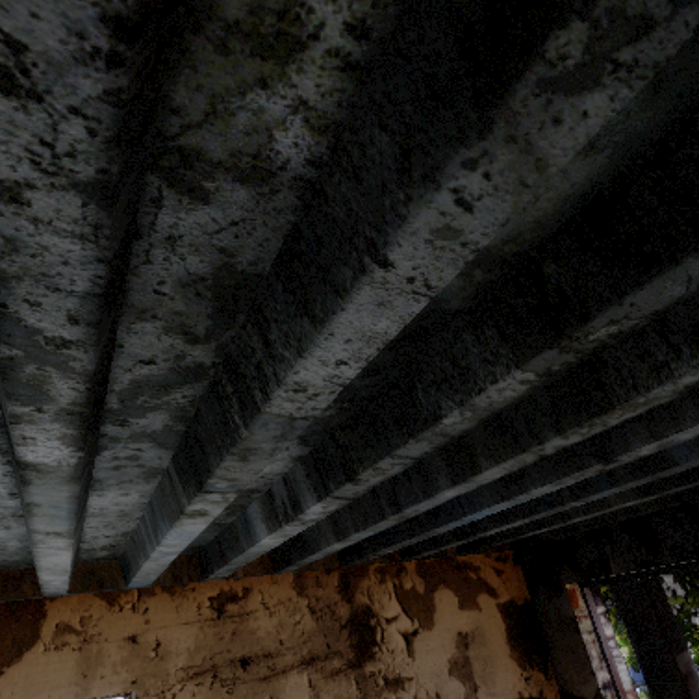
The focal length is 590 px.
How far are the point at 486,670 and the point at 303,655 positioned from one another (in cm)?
148

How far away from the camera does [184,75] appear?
70 cm

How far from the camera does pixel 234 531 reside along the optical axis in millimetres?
3254

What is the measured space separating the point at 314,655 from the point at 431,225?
13.7 feet

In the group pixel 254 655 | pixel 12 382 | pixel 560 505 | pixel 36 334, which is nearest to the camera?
pixel 36 334

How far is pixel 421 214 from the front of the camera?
79 centimetres

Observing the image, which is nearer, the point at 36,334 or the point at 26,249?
the point at 26,249

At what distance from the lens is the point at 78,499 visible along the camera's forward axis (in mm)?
1763

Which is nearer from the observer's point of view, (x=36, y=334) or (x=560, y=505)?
(x=36, y=334)

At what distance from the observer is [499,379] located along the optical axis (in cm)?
142

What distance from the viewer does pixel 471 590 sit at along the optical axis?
5.04m

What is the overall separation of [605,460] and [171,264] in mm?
2017

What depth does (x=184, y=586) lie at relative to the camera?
4104 millimetres

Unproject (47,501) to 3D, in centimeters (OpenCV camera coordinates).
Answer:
(-91, 46, 170)

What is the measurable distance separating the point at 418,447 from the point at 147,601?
9.88ft

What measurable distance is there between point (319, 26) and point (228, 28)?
108 mm

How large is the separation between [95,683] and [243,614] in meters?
1.04

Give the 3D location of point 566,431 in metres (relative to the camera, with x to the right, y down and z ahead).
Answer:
(0.65, 0.25, 1.95)

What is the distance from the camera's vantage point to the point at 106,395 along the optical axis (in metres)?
1.50

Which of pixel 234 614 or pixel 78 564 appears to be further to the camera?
pixel 234 614

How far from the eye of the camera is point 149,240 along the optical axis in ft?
3.19

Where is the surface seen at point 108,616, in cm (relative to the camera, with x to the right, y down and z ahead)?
(-161, 177, 382)

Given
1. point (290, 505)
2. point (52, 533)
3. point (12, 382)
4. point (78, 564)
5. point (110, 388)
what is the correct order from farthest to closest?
point (78, 564) > point (290, 505) > point (52, 533) > point (110, 388) > point (12, 382)
